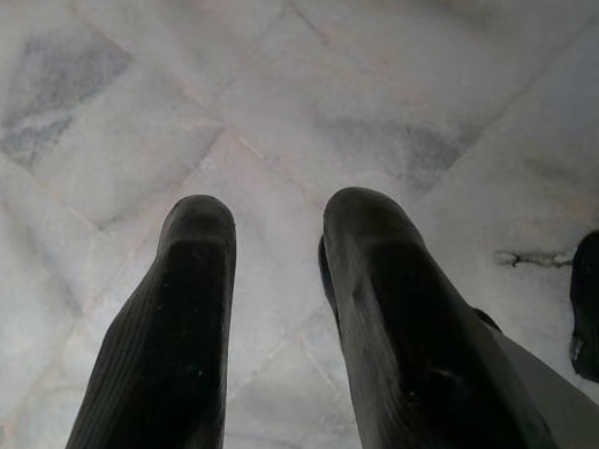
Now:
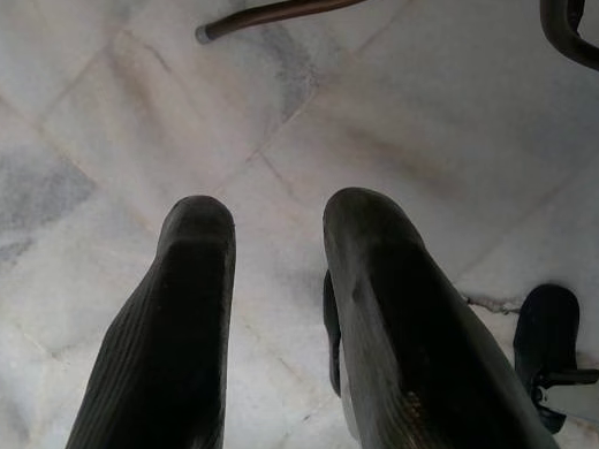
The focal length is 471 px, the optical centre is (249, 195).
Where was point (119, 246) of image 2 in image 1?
[158, 114]
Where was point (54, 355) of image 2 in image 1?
[101, 228]
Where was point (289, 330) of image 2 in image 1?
[334, 180]
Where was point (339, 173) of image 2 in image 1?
[373, 17]
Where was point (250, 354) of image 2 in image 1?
[296, 207]
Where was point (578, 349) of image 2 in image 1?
out of view
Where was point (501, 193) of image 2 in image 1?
[545, 19]
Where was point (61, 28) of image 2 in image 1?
out of view
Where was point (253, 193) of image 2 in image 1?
[289, 47]
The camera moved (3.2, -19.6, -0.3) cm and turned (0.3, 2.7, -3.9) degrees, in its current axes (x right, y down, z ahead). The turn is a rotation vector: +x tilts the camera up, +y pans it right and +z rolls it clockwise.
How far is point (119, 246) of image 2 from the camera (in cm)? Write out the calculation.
Match in image 1: (158, 114)
Lens distortion: small
Corrected for the turn = (158, 114) rotated by (-0.3, -2.7, 3.9) degrees = (141, 109)
Shift in y = 109 - 246 = -137 px
Pixels from centre = 109 - 195 = -86 px
Depth = (focal length * move down - pixels from centre * move ahead) / shift = (471 * (-19.6) - (-86) * (-0.3)) / (-137) = (-9231.6 - 25.8) / (-137) = -9257.4 / (-137) = 67.6 cm
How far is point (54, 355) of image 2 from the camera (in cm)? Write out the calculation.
Match in image 1: (101, 228)
Lens distortion: small
Corrected for the turn = (101, 228) rotated by (-0.3, -2.7, 3.9) degrees = (74, 220)
Shift in y = 220 - 355 = -135 px
Pixels from centre = 220 - 195 = 25 px
Depth = (focal length * move down - pixels from centre * move ahead) / shift = (471 * (-19.6) - 25 * (-0.3)) / (-135) = (-9231.6 - (-7.5)) / (-135) = -9224.1 / (-135) = 68.3 cm
